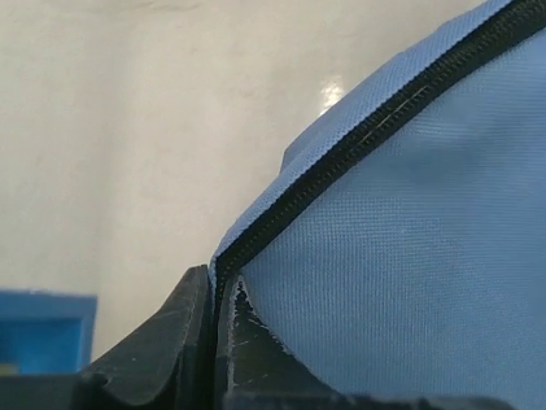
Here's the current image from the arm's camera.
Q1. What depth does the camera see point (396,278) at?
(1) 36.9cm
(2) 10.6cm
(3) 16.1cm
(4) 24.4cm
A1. 3

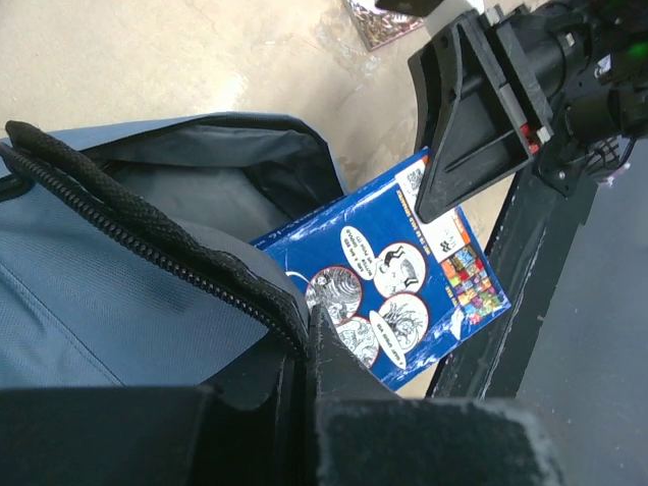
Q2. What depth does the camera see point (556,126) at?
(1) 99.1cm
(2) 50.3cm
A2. 2

